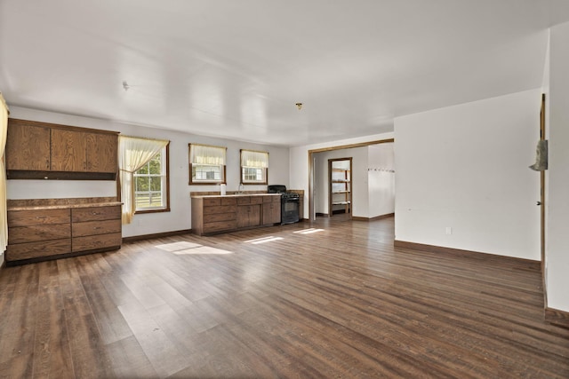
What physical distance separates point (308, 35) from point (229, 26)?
2.12 feet

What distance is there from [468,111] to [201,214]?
5376mm

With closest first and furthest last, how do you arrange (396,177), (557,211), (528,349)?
(528,349) → (557,211) → (396,177)

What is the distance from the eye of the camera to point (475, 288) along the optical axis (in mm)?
2941

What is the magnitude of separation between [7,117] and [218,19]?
3.93 m

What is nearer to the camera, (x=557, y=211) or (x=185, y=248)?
(x=557, y=211)

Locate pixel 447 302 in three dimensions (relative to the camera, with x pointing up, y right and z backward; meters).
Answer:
(-1.09, 1.57, -2.59)

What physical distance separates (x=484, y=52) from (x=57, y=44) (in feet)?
13.0

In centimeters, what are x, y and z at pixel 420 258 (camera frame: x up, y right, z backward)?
(-107, 208, -413)

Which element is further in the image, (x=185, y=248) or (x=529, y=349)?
(x=185, y=248)

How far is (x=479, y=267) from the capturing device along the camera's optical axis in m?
3.66

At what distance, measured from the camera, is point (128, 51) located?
251 centimetres

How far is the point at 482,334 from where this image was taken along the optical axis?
2.04m

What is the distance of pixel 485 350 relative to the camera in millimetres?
1841

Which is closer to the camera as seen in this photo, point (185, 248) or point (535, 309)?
point (535, 309)

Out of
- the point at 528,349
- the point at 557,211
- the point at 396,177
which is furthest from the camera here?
the point at 396,177

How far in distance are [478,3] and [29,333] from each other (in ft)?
13.5

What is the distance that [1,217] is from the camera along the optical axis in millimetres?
3469

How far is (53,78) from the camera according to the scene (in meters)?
3.16

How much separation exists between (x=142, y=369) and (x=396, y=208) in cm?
452

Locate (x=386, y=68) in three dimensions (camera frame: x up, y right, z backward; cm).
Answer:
(132, 111, -294)

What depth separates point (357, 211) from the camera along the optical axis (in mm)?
8742

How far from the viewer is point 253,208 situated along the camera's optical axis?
279 inches
